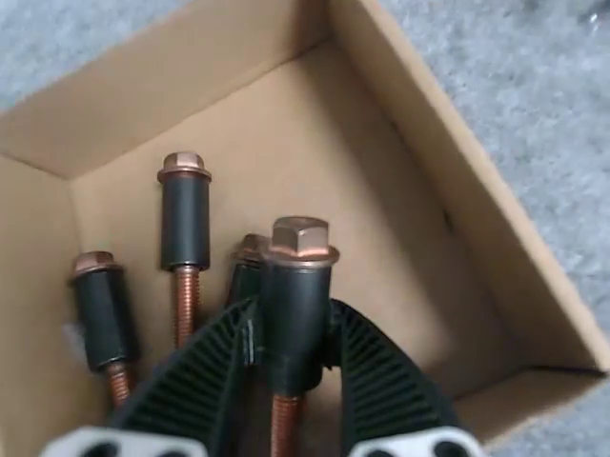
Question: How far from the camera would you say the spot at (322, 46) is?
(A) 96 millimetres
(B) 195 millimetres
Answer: B

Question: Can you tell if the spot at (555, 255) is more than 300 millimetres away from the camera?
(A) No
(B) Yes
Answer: A

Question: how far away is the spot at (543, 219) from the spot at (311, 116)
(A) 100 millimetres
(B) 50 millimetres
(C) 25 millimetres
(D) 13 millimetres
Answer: A

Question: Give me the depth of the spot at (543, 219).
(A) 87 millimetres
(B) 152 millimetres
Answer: B

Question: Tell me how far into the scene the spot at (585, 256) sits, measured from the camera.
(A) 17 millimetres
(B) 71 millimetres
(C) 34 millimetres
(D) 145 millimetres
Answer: D

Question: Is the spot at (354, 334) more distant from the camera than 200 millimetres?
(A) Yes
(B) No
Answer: B

